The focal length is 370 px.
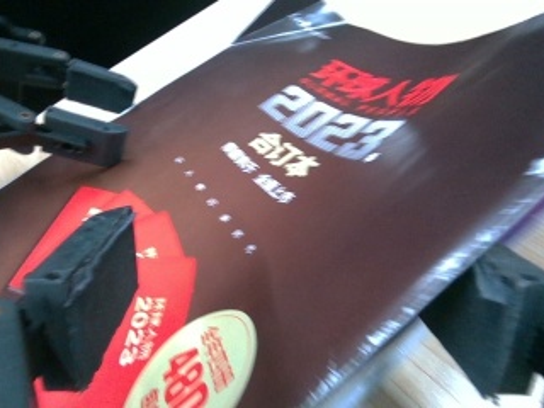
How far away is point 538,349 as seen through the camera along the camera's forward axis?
7.0cm

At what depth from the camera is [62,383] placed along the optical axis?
0.06m

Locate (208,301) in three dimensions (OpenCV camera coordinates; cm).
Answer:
(-2.3, 3.4, 12.9)

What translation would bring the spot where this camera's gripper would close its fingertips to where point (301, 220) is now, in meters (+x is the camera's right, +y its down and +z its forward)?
(0.013, 0.000, 0.028)

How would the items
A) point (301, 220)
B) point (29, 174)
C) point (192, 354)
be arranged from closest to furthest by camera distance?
1. point (192, 354)
2. point (301, 220)
3. point (29, 174)

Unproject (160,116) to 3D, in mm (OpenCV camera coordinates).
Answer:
(-65, -51, 208)

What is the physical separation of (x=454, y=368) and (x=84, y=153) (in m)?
0.18

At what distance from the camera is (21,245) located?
0.17m

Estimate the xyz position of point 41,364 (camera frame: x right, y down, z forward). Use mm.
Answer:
(-40, 28, 60)

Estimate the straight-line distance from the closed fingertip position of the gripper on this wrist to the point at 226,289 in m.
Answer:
0.03

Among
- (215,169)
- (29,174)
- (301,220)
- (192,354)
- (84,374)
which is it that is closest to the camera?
(84,374)

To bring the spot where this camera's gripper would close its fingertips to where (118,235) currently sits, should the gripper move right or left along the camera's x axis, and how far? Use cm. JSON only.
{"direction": "left", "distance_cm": 3.1}

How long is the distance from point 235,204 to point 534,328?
10.6cm

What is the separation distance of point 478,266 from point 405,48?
0.510ft

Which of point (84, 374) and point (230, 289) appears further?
point (230, 289)

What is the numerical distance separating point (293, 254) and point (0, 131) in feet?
0.46

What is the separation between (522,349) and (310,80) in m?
0.15

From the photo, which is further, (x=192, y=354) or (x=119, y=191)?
(x=119, y=191)

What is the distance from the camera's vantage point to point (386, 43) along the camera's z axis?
0.20 metres

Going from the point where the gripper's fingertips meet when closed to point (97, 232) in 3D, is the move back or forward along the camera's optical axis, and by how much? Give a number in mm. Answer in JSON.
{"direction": "back", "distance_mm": 36}

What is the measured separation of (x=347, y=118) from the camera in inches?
6.73

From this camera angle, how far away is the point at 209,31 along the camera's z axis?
349 mm

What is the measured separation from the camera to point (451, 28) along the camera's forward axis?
25.8cm

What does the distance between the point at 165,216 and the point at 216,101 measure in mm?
79

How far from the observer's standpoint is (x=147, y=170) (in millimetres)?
180

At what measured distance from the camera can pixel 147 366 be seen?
11.9 cm

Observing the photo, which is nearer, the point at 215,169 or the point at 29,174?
the point at 215,169
